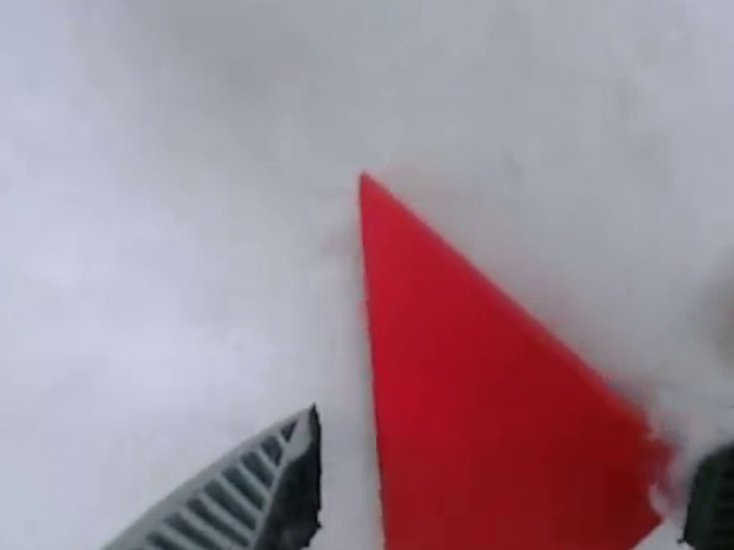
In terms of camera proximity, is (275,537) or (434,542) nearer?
(275,537)

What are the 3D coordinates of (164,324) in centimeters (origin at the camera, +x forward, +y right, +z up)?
(12.1, -3.2, -0.8)

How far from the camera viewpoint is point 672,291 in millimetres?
114

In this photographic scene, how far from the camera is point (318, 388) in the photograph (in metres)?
0.121

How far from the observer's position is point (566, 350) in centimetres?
11.6

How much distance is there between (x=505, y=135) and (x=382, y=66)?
2.0cm

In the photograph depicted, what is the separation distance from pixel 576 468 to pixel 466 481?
17 millimetres

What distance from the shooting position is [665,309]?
0.115m

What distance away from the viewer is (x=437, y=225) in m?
0.114

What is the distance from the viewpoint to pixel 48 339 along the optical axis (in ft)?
0.403

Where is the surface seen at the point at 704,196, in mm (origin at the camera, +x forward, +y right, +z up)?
(110, 48, 11)

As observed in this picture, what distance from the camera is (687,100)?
107mm

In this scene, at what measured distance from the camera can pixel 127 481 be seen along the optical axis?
0.128 meters

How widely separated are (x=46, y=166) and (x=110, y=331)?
27mm

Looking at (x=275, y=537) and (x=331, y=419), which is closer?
(x=275, y=537)

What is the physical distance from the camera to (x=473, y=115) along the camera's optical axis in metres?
0.109

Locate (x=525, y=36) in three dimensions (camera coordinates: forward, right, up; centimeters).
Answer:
(10.6, 2.2, 3.3)

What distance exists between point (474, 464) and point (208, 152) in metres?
0.063

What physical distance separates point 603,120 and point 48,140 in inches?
3.19

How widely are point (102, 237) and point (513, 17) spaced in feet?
0.225
